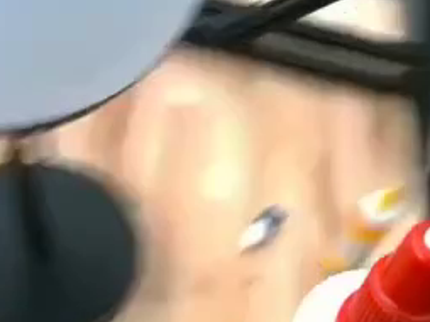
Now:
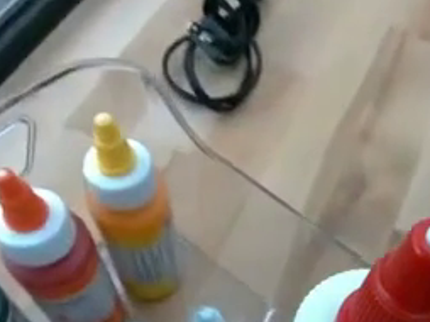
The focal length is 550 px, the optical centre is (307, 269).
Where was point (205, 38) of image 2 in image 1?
out of view
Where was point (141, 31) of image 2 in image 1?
out of view
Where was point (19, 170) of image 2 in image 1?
out of view
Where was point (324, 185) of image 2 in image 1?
out of view
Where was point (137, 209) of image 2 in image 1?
out of view
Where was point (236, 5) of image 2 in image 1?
out of view
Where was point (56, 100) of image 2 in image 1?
out of view
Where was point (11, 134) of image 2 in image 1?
out of view
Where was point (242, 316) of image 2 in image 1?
out of view
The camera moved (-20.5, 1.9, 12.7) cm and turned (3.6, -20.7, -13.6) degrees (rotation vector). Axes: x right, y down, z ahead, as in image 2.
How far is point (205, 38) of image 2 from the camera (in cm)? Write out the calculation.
In image 1: out of view, so can't triangulate
Estimated depth: about 35.8 cm
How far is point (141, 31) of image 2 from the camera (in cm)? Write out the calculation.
In image 1: out of view, so can't triangulate
Estimated depth: about 39.1 cm
